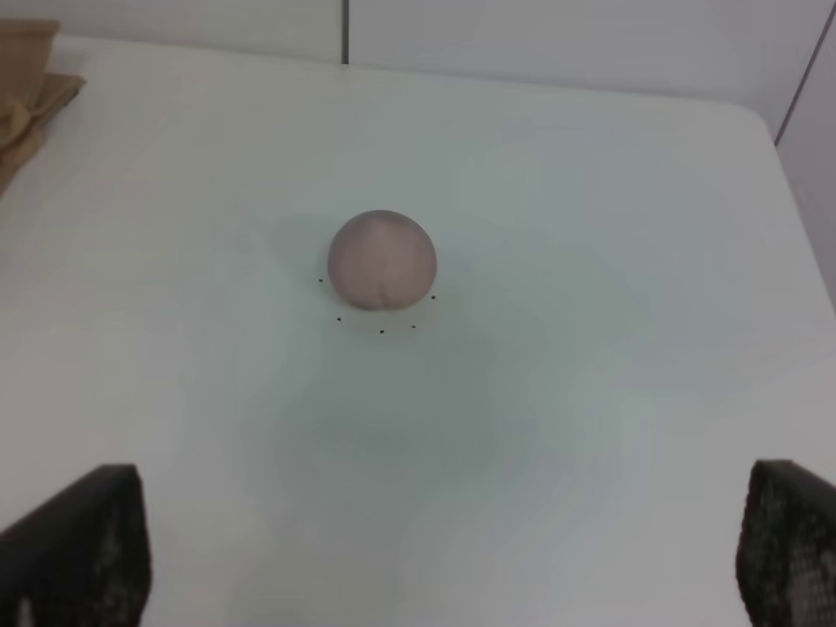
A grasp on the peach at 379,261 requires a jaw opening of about 6.7 centimetres.
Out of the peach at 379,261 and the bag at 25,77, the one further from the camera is the bag.
